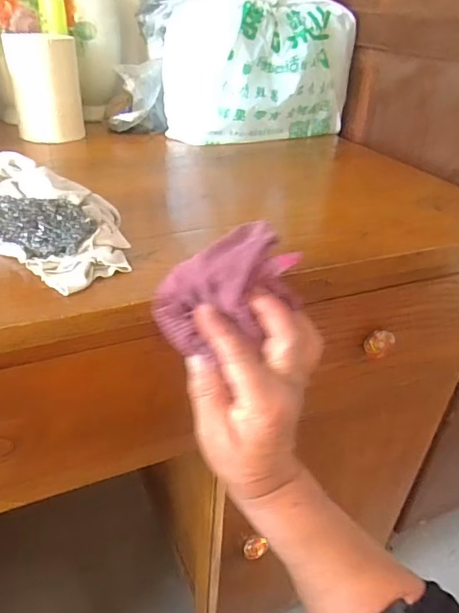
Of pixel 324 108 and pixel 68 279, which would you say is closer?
pixel 68 279

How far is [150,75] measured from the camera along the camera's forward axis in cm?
69.2

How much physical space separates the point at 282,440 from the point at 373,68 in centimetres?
61.3

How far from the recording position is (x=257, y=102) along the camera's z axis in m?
0.67

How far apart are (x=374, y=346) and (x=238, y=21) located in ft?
1.48

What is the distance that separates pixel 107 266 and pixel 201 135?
40.7 centimetres

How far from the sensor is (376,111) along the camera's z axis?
2.427 feet

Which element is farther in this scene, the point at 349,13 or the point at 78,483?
the point at 349,13

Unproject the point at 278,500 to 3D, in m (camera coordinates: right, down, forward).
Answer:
(0.034, 0.138, 0.336)

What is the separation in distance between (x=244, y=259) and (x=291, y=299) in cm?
5.2

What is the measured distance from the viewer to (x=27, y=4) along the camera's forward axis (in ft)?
2.19

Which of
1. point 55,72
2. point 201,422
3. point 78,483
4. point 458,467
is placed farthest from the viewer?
point 458,467

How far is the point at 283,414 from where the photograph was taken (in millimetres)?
325

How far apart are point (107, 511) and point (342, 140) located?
0.84 metres

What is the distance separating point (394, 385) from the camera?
1.885 ft

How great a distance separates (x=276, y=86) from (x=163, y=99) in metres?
0.17

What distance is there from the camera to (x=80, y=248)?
37.0cm

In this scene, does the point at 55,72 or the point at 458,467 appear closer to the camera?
the point at 55,72

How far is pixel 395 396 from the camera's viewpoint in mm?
590

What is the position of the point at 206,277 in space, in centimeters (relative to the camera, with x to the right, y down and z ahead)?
(-1.6, -1.9, 32.1)

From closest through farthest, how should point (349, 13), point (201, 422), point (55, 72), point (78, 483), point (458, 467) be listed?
point (201, 422) → point (78, 483) → point (55, 72) → point (349, 13) → point (458, 467)

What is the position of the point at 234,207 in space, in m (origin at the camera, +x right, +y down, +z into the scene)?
(0.007, -0.150, 0.735)

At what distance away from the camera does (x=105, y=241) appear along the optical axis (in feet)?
1.23
